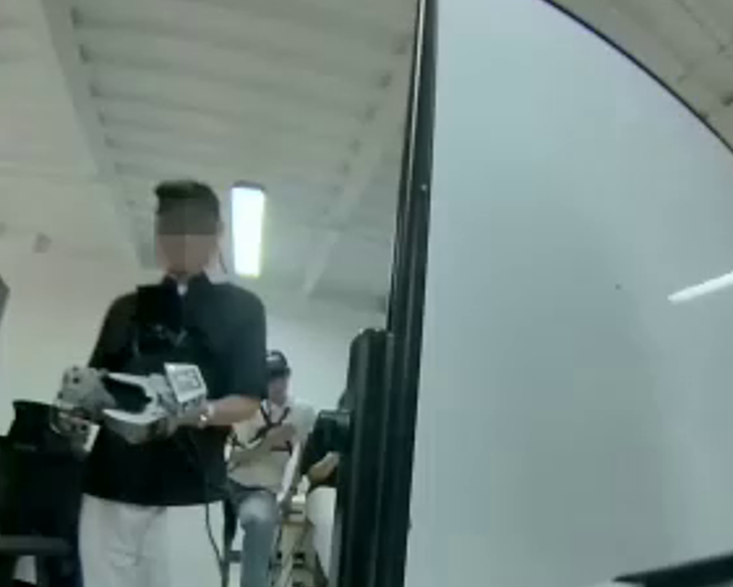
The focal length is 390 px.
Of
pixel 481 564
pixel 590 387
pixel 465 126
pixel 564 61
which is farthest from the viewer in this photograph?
pixel 564 61

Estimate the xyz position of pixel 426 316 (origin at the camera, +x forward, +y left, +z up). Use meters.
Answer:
(0.257, -0.039, -0.015)

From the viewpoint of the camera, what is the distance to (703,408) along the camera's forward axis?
1.035ft

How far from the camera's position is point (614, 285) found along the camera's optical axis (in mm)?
325

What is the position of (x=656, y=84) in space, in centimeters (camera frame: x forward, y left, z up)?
(51.5, -42.4, 35.1)

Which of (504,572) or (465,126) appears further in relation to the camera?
(465,126)

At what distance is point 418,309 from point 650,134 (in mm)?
447

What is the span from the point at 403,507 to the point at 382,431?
0.047 meters

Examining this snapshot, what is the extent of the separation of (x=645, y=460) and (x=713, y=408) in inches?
5.73

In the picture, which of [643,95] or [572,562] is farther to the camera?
[643,95]

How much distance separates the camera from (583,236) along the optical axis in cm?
33.2

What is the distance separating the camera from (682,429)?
0.296m

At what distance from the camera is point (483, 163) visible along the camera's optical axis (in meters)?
0.323

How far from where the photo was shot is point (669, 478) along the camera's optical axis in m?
0.272

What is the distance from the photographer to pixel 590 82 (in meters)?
0.438

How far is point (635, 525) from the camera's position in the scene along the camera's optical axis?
24.5 centimetres

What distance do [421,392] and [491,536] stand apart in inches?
4.29

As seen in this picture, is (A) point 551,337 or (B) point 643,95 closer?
(A) point 551,337

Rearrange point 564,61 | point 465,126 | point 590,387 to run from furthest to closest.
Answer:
point 564,61 → point 465,126 → point 590,387

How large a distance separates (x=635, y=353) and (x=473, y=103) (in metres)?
0.266

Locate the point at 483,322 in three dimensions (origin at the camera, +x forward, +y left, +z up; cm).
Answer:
(26.9, -8.2, -1.8)

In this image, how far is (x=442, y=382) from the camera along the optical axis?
0.244 meters

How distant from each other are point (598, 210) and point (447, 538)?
32.9 centimetres
